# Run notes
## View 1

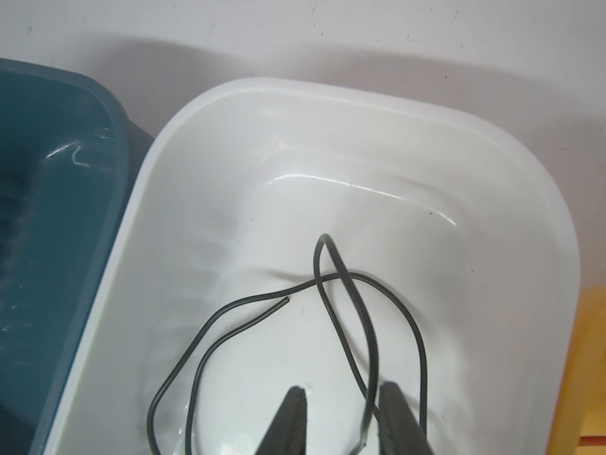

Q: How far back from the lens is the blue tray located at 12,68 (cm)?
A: 16.5
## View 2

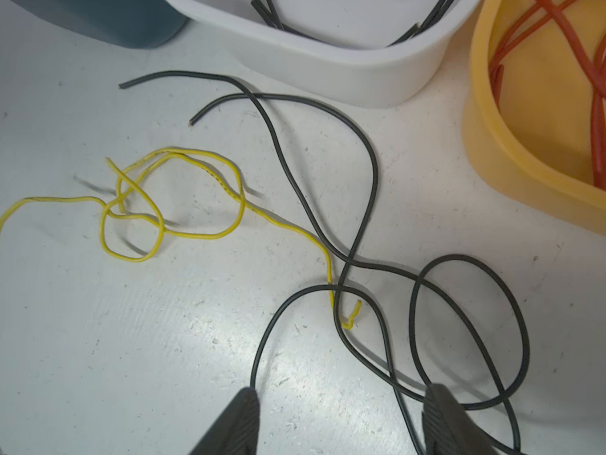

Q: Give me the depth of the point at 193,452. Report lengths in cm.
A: 6.5
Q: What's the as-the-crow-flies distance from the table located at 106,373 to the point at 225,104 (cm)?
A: 19.5
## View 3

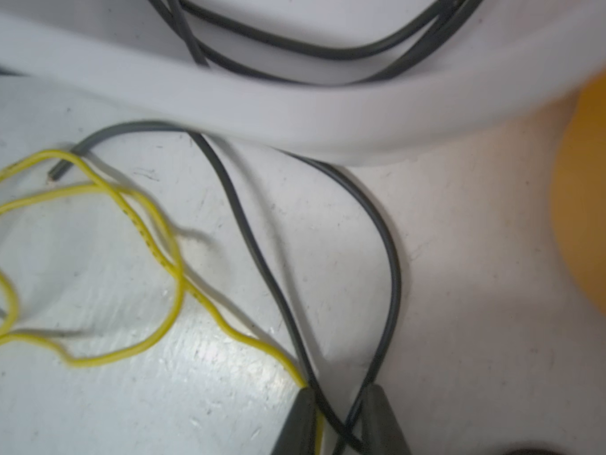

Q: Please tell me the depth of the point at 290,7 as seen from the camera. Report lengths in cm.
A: 10.2
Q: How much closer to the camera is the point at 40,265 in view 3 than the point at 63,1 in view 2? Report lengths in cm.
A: 5.9
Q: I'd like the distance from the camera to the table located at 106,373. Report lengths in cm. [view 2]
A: 21.8
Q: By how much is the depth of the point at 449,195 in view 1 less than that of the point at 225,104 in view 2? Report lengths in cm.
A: 7.1
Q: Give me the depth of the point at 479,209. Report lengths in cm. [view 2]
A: 16.4
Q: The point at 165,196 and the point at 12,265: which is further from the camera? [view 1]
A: point at 12,265
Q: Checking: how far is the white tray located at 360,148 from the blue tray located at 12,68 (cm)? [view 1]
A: 18.0
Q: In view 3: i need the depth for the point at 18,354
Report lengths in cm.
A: 12.1
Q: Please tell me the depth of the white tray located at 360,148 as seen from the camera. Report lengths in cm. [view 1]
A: 14.4
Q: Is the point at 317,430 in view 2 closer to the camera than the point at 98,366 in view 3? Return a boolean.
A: False
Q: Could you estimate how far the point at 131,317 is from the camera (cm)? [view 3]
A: 11.1
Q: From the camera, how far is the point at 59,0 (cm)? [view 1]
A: 28.3
